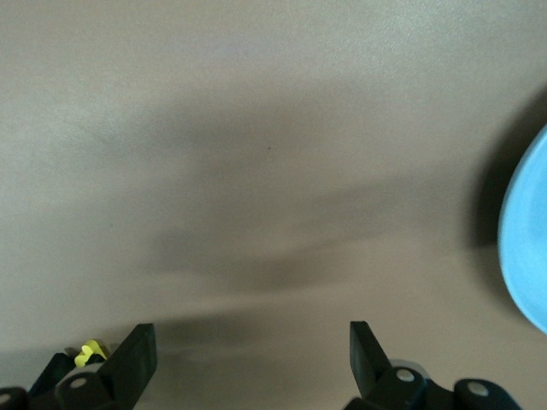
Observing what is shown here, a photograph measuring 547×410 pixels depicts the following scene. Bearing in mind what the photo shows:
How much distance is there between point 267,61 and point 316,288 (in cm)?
15.4

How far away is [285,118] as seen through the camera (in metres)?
0.20

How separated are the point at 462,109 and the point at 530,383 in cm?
21.8

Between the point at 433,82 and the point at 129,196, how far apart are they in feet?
0.67

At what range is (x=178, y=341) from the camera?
270 mm

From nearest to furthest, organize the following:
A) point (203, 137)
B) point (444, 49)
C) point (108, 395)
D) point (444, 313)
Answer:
point (108, 395), point (444, 49), point (203, 137), point (444, 313)

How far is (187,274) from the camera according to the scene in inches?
9.64

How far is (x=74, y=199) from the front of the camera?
231 mm

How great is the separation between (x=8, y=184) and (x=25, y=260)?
0.203 feet

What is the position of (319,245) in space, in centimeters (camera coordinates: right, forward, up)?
(3.0, 22.5, -2.7)

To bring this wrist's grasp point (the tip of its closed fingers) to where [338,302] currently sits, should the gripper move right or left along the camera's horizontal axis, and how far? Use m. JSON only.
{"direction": "right", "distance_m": 0.057}

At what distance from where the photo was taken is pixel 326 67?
18.4 centimetres

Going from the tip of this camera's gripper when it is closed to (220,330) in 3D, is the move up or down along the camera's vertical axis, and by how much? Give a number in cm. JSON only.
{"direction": "down", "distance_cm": 3.9}

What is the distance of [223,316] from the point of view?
25.6 cm

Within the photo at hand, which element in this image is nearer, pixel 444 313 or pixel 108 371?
pixel 108 371

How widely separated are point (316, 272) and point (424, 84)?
136 mm

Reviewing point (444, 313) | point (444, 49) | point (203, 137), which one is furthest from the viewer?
point (444, 313)

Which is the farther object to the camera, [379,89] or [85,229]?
[85,229]

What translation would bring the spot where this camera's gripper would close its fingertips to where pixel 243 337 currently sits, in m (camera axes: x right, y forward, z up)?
(-0.015, 0.098, -0.045)

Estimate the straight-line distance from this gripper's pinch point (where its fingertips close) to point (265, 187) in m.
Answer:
0.09

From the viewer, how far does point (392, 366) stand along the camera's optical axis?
0.11 meters

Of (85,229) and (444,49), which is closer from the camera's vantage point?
(444,49)

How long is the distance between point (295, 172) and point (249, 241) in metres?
0.06

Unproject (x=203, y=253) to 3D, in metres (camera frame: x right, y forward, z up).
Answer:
(-0.051, 0.237, -0.034)

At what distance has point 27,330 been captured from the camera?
0.929ft

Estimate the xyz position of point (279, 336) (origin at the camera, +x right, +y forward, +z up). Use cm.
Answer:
(0.3, 25.8, -10.2)

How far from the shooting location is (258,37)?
0.18 metres
